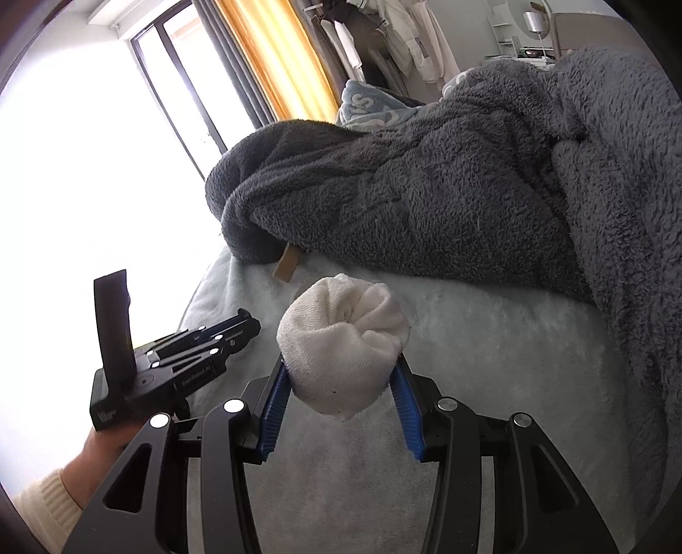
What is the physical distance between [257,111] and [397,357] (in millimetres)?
1978

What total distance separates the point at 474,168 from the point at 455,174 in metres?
0.018

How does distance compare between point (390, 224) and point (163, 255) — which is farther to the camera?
point (163, 255)

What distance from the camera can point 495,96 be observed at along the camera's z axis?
0.649 feet

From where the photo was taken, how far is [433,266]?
0.223 metres

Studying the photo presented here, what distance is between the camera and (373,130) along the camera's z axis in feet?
1.700

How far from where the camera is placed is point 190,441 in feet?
0.199

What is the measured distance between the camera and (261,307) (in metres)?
0.291

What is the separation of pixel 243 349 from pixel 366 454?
16.3cm

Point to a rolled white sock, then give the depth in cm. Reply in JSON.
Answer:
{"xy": [343, 341], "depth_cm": 10.5}

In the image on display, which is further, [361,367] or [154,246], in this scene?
[154,246]

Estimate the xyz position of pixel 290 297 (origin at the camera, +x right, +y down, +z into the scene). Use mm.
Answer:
(-55, 12, 288)

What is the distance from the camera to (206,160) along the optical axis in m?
2.012

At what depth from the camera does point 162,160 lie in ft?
4.998

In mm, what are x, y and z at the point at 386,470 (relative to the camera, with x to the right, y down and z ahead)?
(27, 107, 124)

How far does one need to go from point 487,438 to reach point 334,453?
0.365 feet

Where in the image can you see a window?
[207, 67]

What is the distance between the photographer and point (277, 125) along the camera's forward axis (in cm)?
34.4

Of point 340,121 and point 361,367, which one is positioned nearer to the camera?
point 361,367
